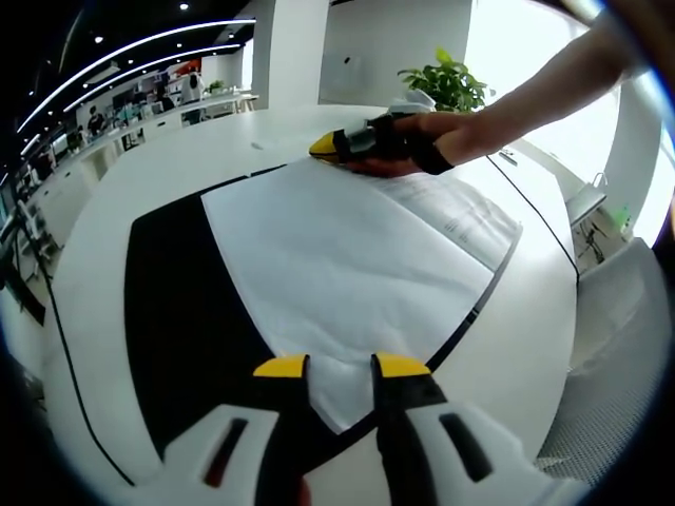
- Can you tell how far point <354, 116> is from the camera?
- 73.6 cm.
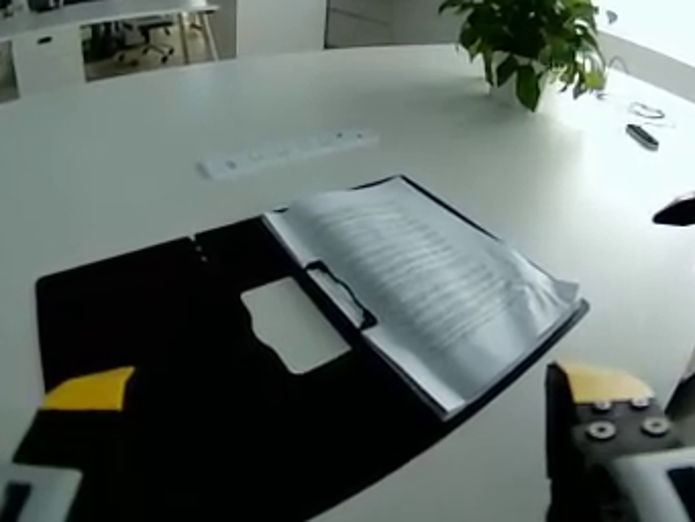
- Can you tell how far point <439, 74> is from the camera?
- 107.1 cm.
